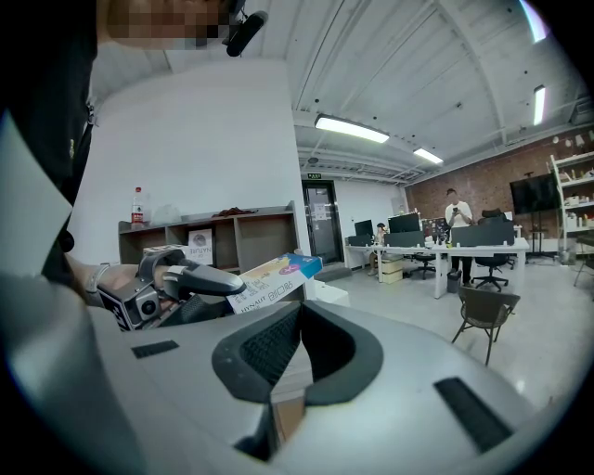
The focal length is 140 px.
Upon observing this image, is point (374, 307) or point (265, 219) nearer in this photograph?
point (265, 219)

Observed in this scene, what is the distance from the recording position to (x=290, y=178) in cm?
76.5

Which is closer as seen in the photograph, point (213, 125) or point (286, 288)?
point (286, 288)

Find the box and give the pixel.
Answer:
(276, 276)

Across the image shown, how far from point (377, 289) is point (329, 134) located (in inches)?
120.42

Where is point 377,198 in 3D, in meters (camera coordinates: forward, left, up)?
(4.306, -2.571, 1.144)

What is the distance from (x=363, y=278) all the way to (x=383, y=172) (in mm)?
3345

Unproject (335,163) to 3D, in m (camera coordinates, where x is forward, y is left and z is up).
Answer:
(3.453, -0.927, 1.843)

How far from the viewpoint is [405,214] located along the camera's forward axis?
6.840 ft

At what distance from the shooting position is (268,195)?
725 millimetres

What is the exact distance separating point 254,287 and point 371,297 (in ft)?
8.399

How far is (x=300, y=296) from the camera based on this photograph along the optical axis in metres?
0.663

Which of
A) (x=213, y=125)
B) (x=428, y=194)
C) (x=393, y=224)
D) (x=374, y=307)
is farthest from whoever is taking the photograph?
(x=428, y=194)

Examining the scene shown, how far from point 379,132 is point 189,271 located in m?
2.490

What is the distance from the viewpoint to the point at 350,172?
383.9cm

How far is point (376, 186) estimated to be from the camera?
14.268ft

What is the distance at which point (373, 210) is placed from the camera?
4227 mm

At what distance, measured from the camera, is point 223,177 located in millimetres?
668
